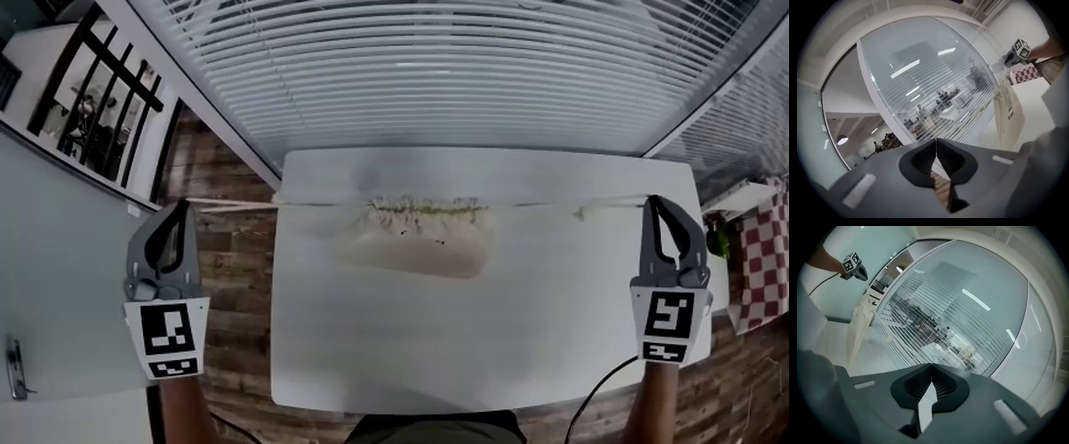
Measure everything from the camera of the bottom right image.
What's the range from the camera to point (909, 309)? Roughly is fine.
roughly 46cm

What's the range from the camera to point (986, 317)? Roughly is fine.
roughly 32cm

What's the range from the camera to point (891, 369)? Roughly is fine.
roughly 36cm

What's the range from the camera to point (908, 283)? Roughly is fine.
roughly 48cm

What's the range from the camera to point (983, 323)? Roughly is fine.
roughly 32cm

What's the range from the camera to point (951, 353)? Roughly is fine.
roughly 37cm

